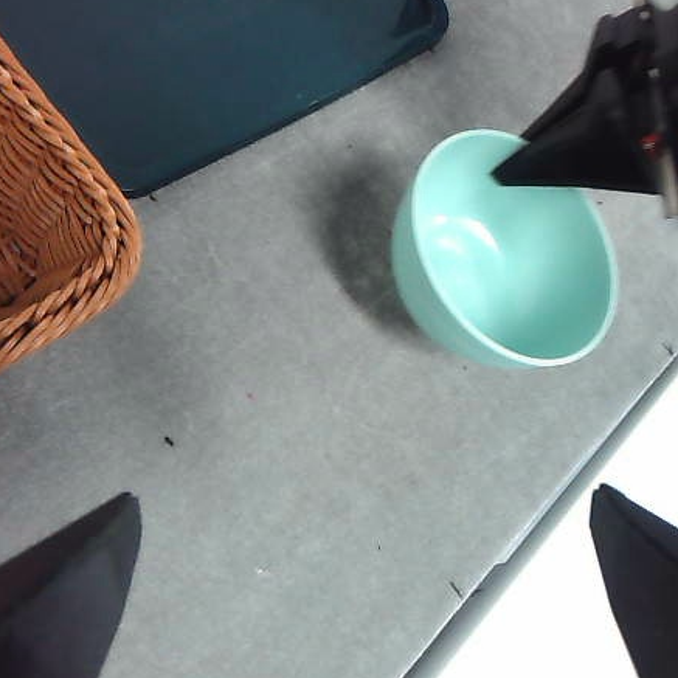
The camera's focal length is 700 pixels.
1. Can you tell me how I should move the hand, sideways, vertically and forward or back, to get to the basket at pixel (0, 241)?
A) 6.4 in right; 0.1 in up; 7.9 in forward
B) 6.4 in left; 0.1 in up; 7.9 in forward
B
2. The teal bowl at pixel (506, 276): still ahead of the fingertips after they advance 20 in in the direction they face?
A) No
B) Yes
A
3. Gripper needs to go left or right to reach the teal bowl?
A) left
B) right
B
